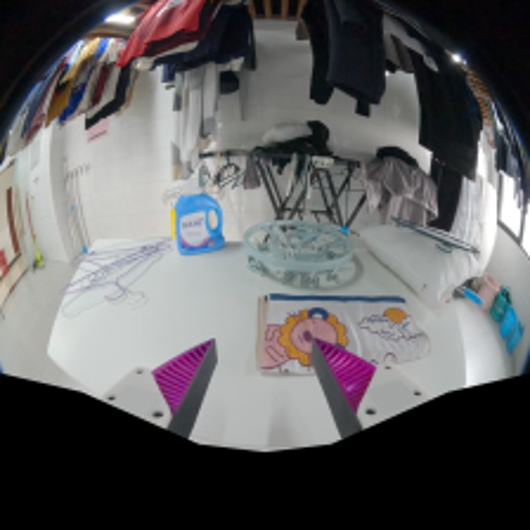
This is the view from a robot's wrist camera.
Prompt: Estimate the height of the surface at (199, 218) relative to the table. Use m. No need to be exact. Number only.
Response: 0.11

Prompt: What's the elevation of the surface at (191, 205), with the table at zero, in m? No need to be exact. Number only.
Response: 0.15

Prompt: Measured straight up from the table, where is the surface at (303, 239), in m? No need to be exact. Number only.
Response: 0.05

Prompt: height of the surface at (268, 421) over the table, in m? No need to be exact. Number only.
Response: 0.00

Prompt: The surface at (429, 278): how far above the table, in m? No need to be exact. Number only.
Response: 0.08

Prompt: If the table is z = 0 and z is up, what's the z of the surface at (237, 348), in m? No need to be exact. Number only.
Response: 0.00

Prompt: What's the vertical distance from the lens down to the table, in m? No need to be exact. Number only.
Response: 0.29

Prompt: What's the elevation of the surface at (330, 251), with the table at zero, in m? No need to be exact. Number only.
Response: 0.03

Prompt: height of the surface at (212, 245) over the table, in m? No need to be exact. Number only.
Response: 0.02

